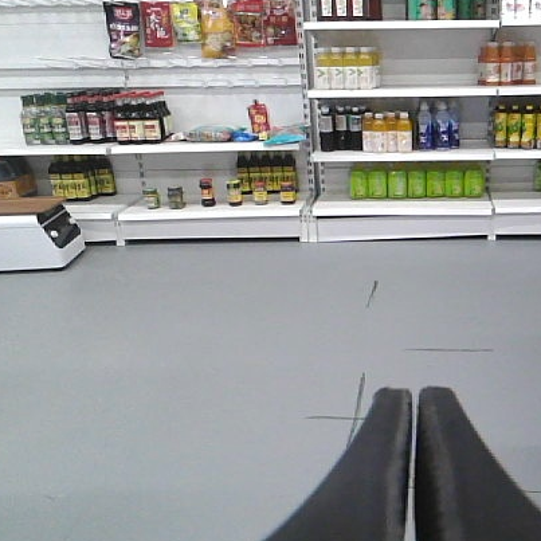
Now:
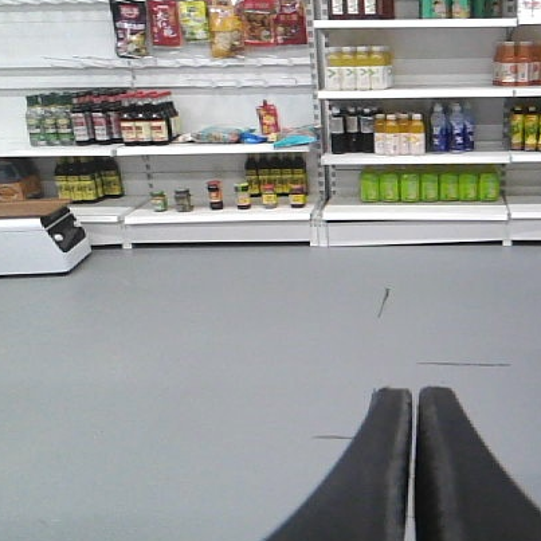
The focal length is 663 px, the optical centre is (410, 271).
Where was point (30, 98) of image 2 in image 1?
[25, 98]
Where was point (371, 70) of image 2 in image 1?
[359, 70]
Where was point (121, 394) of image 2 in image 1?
[120, 379]
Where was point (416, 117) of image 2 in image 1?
[403, 116]
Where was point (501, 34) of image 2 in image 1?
[485, 35]
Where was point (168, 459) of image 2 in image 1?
[167, 438]
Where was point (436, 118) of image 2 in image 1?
[423, 117]
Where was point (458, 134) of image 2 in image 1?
[444, 132]
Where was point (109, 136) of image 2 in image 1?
[103, 135]
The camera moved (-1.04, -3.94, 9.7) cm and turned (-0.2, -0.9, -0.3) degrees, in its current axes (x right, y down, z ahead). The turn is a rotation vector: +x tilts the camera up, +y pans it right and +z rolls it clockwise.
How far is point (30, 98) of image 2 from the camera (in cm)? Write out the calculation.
Same point in image 1: (25, 98)
Lens distortion: too large to triangulate
Estimated depth: about 323.5 cm
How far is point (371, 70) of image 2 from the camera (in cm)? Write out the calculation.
Same point in image 1: (359, 70)
Lens distortion: small
Without the rotation = (359, 70) rotated by (0.2, 0.9, 0.3) degrees = (370, 67)
Shift in y = 67 - 70 = -3 px, too small to triangulate
Estimated depth: about 301.0 cm
